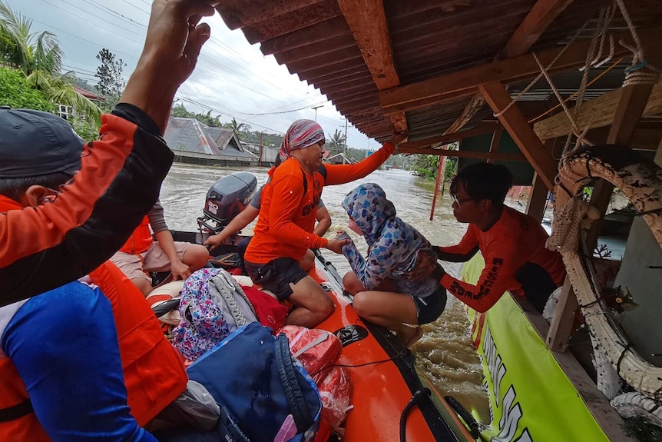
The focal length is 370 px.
Operator: Tell me if the outboard motor would slide into a 12 cm opening without touching the sides. Return a boolean.
Robot: false
Operator: How wide must the gripper open to fit around the backpack at x=210, y=311? Round it.
Robot: 25 cm
Operator: how far the red bag at x=313, y=349 from the backpack at x=210, y=311
Round it.
Robot: 42 cm
Operator: Determine whether the outboard motor or the backpack at x=210, y=311 is closer to the camera.
Robot: the backpack
